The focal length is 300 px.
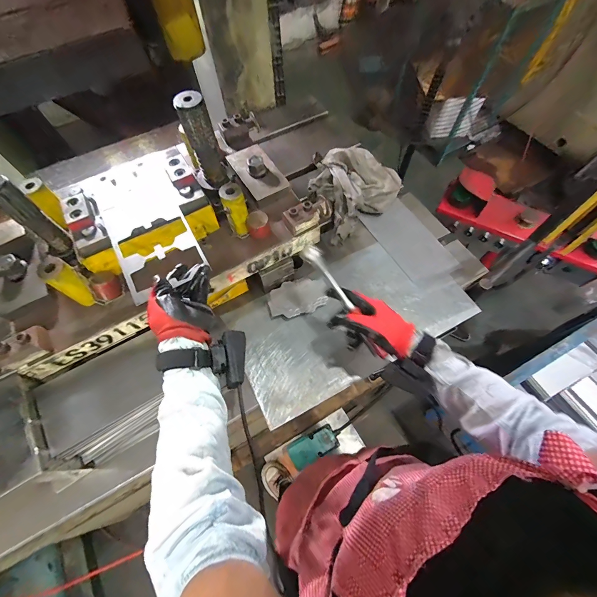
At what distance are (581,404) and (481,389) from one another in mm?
1118

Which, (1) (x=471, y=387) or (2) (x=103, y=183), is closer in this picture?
(1) (x=471, y=387)

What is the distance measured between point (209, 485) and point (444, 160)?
9.182 ft

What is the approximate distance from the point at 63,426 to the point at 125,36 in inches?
21.25

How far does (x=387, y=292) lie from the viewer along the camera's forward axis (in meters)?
0.672

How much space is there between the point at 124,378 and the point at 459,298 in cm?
68.7

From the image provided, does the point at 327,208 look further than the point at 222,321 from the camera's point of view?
No

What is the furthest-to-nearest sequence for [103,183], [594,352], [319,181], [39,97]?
[594,352] → [319,181] → [103,183] → [39,97]

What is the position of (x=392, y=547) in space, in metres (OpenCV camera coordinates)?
(0.068, 0.180, 0.219)

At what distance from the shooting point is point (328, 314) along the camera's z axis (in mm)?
643

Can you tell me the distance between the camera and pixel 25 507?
568 mm

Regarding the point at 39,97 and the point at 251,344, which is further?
the point at 251,344

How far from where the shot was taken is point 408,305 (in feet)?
2.161

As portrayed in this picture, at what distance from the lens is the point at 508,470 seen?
0.772 feet

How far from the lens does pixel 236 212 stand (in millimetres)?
534

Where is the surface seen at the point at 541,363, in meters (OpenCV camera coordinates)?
(0.817, 0.218, 1.017)

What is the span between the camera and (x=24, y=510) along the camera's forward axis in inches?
22.27

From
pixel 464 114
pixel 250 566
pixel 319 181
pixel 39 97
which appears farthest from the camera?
pixel 464 114

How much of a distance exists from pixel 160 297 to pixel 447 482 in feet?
1.240

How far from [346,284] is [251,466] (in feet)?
3.083

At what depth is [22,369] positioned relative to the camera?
19.16 inches

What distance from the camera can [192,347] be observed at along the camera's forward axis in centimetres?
37.1

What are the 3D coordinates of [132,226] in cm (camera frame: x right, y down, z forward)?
(-27.4, -11.9, 49.9)
